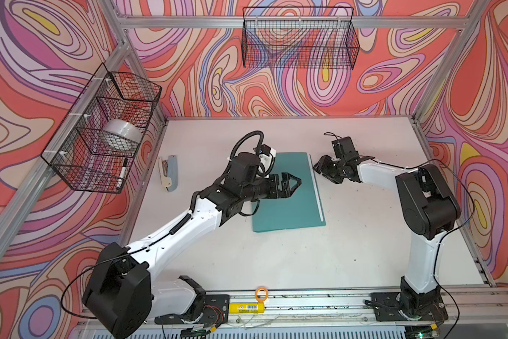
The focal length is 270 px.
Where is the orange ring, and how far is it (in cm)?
(259, 288), 77.3 cm
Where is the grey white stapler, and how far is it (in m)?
(168, 167), 1.025 m
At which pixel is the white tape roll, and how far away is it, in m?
(128, 129), 0.772 m
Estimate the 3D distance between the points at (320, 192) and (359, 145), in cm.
30.1
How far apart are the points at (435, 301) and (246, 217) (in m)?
0.586
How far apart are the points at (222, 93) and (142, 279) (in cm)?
89.1
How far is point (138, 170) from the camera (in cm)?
106.5
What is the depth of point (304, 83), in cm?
115.2
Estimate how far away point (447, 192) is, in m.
0.552
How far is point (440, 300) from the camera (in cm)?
75.8
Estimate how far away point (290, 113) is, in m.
1.274
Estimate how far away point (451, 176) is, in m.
1.041
